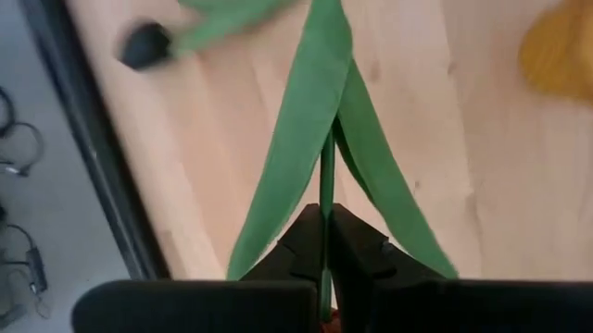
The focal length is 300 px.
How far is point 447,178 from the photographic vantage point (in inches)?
8.66

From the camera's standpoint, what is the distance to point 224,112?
25.7cm

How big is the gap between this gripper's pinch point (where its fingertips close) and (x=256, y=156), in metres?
0.16

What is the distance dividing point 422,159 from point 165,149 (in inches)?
8.95

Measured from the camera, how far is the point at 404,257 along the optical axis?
67 millimetres

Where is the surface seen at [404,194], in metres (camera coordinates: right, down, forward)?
(0.033, 0.008, 0.094)

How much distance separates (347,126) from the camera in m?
0.09

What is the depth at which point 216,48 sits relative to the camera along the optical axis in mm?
244

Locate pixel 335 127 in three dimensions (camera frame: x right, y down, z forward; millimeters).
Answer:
(11, -13, 92)

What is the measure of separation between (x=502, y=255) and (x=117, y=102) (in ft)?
1.17

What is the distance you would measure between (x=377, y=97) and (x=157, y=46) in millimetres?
177

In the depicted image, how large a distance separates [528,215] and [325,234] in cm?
19.9

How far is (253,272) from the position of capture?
0.06 m

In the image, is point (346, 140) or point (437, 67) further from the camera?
point (437, 67)

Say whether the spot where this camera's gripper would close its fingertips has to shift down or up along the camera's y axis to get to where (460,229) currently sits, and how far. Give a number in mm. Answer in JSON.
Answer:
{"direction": "down", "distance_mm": 27}

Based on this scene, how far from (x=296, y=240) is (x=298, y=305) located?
4.0 cm

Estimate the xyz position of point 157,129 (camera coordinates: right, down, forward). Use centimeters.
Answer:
(-13.3, -3.8, 28.1)

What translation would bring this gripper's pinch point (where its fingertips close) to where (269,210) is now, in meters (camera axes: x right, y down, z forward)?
(-0.019, -0.007, -0.019)

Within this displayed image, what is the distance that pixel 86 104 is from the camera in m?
0.28

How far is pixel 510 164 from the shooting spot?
0.21 metres

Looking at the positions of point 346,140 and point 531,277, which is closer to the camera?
point 346,140

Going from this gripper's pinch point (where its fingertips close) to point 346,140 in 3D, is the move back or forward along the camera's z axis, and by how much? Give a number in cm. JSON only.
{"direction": "back", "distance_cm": 2.0}

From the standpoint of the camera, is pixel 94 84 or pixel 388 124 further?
pixel 94 84

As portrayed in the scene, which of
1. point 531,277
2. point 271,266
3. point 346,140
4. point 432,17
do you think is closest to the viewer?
point 271,266

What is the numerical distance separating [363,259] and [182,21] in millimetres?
255

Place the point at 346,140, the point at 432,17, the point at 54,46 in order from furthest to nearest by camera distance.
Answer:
the point at 54,46, the point at 432,17, the point at 346,140

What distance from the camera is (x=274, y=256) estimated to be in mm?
68
